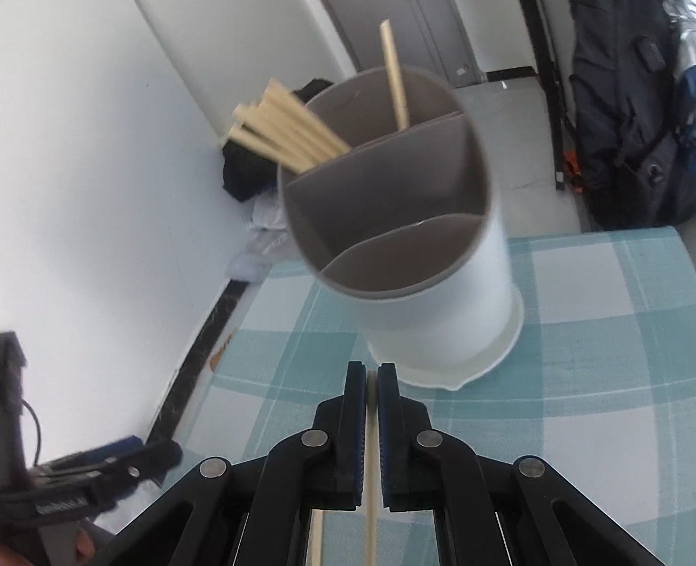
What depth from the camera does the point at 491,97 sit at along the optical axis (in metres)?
1.614

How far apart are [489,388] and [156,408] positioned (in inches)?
41.21

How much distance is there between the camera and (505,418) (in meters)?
0.174

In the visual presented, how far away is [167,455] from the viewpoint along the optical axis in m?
0.155

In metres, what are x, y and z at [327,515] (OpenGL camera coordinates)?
(-0.016, -0.151, -0.176)

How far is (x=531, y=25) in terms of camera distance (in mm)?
518

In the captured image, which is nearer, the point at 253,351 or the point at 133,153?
the point at 253,351

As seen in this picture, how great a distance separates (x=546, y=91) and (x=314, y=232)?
84.7 centimetres

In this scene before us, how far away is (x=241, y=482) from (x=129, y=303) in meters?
1.012

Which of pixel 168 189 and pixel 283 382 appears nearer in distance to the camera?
pixel 283 382

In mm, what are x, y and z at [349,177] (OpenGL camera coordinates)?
(0, 59, -177)

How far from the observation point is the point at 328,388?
0.826 ft

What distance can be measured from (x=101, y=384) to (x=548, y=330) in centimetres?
105.6

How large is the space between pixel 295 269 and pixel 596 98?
15.94 inches

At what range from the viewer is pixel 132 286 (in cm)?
86.1

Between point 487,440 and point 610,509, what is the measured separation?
92mm

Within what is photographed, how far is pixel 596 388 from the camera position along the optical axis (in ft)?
0.503

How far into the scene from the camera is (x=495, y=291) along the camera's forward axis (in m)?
0.162

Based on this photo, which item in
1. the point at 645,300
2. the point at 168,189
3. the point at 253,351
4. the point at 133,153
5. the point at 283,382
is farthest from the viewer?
the point at 168,189

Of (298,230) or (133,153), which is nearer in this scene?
(298,230)

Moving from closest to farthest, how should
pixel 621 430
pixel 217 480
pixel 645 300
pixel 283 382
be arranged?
pixel 217 480 → pixel 621 430 → pixel 645 300 → pixel 283 382

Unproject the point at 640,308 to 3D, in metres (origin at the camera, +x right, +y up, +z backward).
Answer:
(0.208, -0.018, -0.165)

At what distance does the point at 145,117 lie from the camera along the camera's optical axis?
860mm
